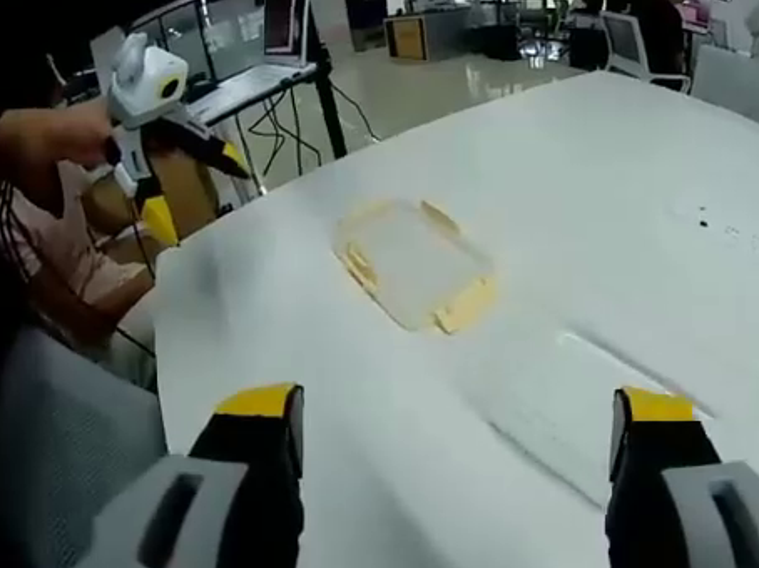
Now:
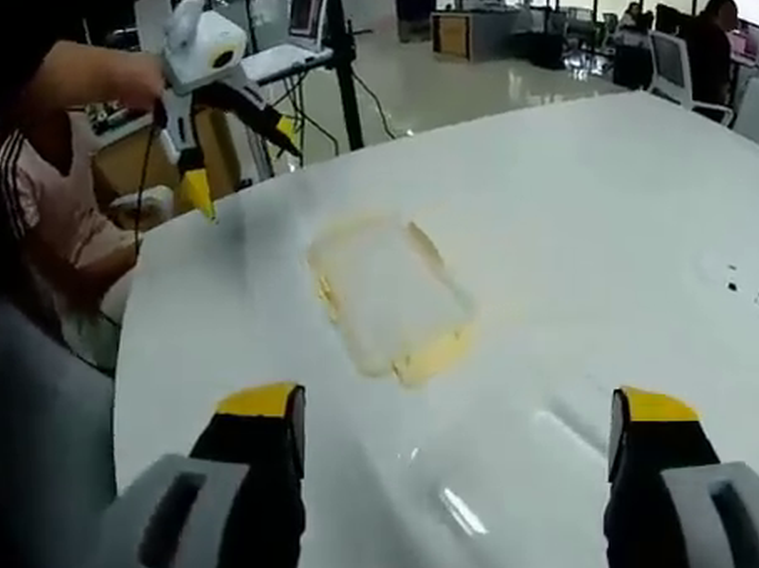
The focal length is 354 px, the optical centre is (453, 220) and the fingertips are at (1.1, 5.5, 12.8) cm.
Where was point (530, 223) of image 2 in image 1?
[524, 192]
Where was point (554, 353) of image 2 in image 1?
[566, 290]
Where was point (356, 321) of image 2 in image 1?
[393, 288]
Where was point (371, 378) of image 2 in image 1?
[415, 331]
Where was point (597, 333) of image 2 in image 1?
[598, 272]
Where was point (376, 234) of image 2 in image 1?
[394, 216]
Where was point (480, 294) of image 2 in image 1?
[496, 252]
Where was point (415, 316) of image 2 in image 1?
[444, 276]
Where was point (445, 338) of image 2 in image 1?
[473, 285]
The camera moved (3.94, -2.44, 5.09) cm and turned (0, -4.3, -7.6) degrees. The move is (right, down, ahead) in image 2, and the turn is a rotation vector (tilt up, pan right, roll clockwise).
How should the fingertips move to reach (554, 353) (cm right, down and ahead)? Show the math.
In image 1: (566, 290)
Lens distortion: too large to triangulate
Estimated depth ~ 24.5 cm
Right of the camera ~ 7.6 cm
Down from the camera ~ 10.0 cm
From the fingertips = (right, down, depth) - fingertips = (7.6, 10.0, 24.5) - (1.1, 5.5, 12.8) = (6.5, 4.5, 11.7) cm
Between the fingers? no
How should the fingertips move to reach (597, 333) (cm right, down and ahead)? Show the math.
In image 1: (598, 272)
Lens distortion: too large to triangulate
Estimated depth ~ 25.6 cm
Right of the camera ~ 11.6 cm
Down from the camera ~ 9.0 cm
From the fingertips = (right, down, depth) - fingertips = (11.6, 9.0, 25.6) - (1.1, 5.5, 12.8) = (10.5, 3.5, 12.8) cm
Between the fingers? no
